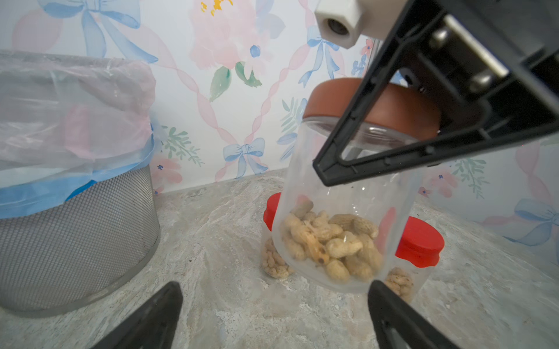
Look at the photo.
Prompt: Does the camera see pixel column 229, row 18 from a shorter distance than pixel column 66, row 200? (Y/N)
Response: N.

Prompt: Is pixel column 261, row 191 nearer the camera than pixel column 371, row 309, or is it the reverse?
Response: Pixel column 371, row 309.

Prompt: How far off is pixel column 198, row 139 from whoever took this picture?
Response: 53.2 centimeters.

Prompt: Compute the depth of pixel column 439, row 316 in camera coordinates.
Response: 30.9 centimeters.

